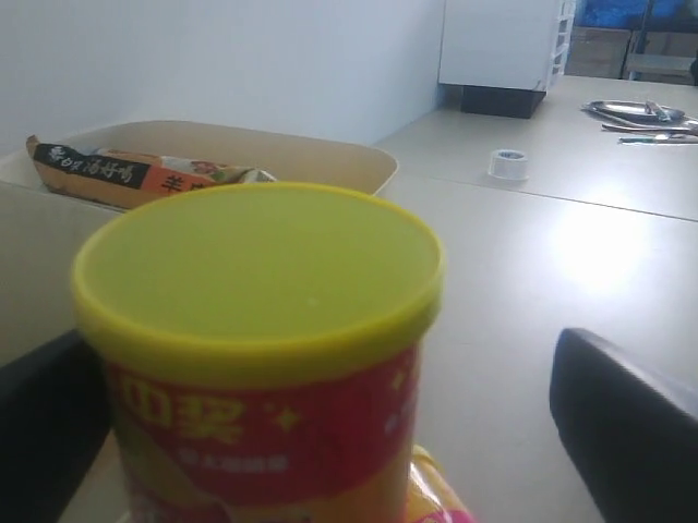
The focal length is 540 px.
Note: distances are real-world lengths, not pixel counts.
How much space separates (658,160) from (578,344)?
3.016 ft

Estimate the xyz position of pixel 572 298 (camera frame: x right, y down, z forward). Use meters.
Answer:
(0.201, 0.054, 0.482)

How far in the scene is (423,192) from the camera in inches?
28.65

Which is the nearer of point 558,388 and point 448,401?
point 558,388

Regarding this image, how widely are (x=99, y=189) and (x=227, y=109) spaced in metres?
0.30

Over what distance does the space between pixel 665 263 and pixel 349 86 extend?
48.9 centimetres

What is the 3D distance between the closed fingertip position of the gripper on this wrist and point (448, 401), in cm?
25.9

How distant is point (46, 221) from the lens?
291 millimetres

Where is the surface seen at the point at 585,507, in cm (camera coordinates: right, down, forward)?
(12.6, 14.2, 28.6)

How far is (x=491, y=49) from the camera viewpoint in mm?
1165

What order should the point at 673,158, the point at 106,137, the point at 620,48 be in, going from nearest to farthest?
the point at 106,137 → the point at 673,158 → the point at 620,48

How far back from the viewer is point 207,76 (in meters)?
0.53

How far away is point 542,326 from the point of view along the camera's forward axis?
1.444ft

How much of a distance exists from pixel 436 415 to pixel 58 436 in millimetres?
287

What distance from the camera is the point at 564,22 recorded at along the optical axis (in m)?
1.21

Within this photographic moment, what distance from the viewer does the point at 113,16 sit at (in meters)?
0.42

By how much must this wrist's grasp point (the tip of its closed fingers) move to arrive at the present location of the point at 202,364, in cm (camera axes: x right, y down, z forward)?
(-2.1, -1.5, -4.8)

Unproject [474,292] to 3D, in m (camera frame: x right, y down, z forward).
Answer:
(0.117, 0.050, 0.487)

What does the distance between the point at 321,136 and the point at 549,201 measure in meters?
0.32

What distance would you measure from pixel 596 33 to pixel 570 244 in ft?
12.93

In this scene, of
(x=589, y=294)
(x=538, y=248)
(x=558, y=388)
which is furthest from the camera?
(x=538, y=248)

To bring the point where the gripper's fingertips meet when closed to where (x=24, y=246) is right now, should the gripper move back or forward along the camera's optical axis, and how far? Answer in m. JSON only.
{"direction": "forward", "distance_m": 0.184}

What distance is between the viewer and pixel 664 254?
0.57 m

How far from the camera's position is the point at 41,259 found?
30.2cm

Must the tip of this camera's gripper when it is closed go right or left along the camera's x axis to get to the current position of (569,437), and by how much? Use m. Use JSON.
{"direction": "right", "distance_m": 0.046}

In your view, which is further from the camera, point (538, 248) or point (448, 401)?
point (538, 248)

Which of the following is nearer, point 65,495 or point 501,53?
point 65,495
